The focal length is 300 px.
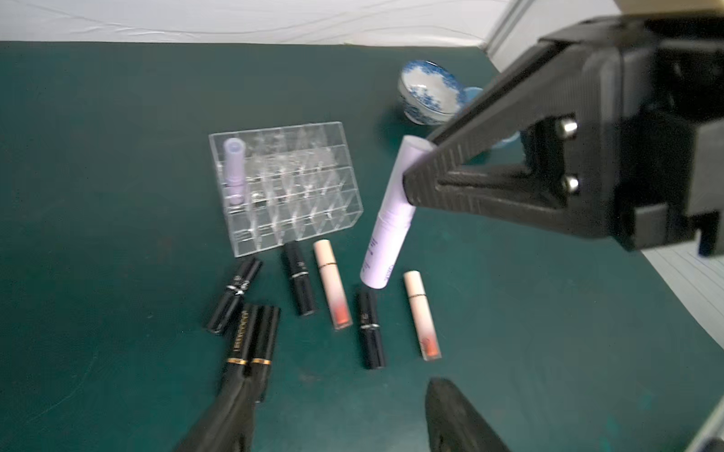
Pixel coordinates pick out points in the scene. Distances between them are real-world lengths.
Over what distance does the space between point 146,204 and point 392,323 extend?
28.9 cm

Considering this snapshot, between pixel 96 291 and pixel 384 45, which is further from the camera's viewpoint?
pixel 384 45

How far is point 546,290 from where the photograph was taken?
454 millimetres

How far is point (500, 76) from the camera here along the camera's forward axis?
0.418 feet

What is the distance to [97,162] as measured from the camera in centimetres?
30.2

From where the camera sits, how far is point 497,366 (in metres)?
0.372

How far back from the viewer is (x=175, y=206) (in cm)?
31.3

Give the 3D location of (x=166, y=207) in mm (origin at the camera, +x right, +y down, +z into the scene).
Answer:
(-207, -18, 308)

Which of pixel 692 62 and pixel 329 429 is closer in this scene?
pixel 692 62

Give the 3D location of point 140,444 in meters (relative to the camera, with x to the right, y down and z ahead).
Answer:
(-0.171, 0.158, 0.225)

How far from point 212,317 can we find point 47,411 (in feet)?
0.411

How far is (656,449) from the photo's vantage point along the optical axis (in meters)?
0.399

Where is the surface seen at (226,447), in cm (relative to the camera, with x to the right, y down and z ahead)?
(-3.3, 5.1, 7.3)

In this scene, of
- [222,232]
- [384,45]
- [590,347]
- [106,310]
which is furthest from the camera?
[384,45]

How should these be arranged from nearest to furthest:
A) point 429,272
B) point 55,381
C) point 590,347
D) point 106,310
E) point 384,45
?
1. point 55,381
2. point 106,310
3. point 429,272
4. point 590,347
5. point 384,45

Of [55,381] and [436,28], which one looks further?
[436,28]

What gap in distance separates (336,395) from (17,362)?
257 millimetres

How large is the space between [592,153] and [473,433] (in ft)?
0.285

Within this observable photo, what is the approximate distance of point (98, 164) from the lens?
0.301 metres

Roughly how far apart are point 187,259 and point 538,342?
0.429 meters

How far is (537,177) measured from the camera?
12.4 cm

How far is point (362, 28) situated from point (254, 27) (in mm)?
194

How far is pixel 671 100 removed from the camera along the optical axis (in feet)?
0.308
